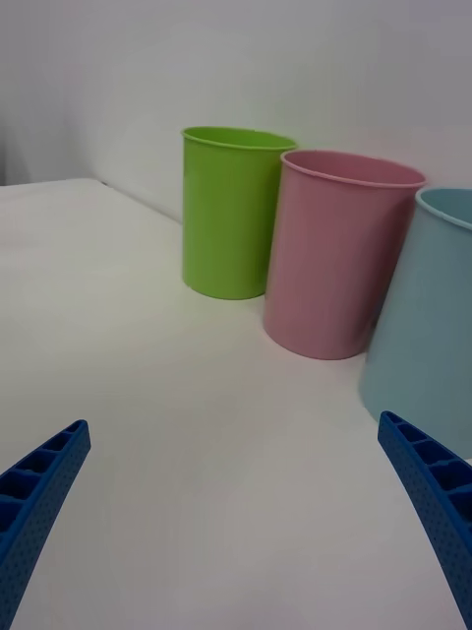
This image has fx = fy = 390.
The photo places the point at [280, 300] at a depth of 19.0 inches.
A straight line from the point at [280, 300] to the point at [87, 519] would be 12.2 inches long.
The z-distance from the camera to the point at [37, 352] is 17.7 inches.
